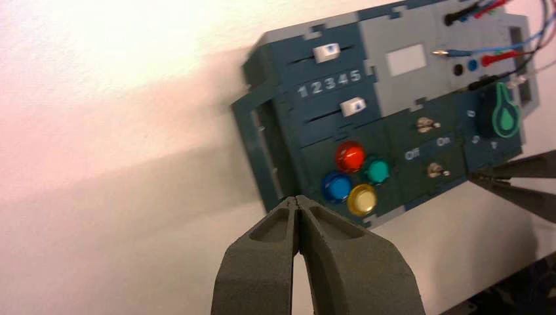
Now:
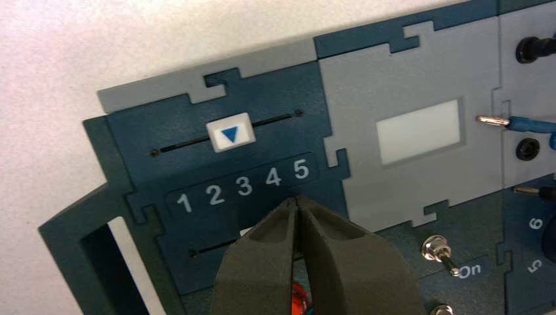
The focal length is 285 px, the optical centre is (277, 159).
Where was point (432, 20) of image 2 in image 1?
[405, 4]
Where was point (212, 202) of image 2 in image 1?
[314, 91]
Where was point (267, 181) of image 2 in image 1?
[340, 81]
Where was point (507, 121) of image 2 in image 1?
[446, 52]
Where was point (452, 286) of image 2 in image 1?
[436, 150]
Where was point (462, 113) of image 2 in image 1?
[424, 50]
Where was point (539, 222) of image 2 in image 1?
[473, 112]
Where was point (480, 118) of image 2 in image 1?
[433, 52]
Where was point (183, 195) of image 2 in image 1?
[303, 87]
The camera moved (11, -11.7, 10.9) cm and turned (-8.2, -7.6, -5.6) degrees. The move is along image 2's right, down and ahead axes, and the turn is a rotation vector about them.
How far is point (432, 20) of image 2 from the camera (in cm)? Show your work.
In image 1: (405, 4)
Lens distortion: small
With the camera's turn undone = (405, 4) rotated by (8.2, 7.6, 5.6) degrees = (489, -51)
Shift in y = -51 - 20 = -71 px
Pixels from centre = -51 - 159 = -210 px
Depth = (focal length × move down - pixels from centre × move ahead) / shift = (285 × (-11.7) - (-210) × 10.9) / (-71) = (-3334.5 - (-2289)) / (-71) = -1045.5 / (-71) = 14.7 cm
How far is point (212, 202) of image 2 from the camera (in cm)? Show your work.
In image 1: (314, 91)
Lens distortion: small
With the camera's turn undone = (314, 91) rotated by (8.2, 7.6, 5.6) degrees = (365, 50)
Shift in x = 365 - 212 = 153 px
Pixels from centre = 365 - 277 = 88 px
Depth = (focal length × move right - pixels from centre × move ahead) / shift = (285 × 11 - 88 × 10.9) / 153 = (3135 - 959.2) / 153 = 2175.8 / 153 = 14.2 cm
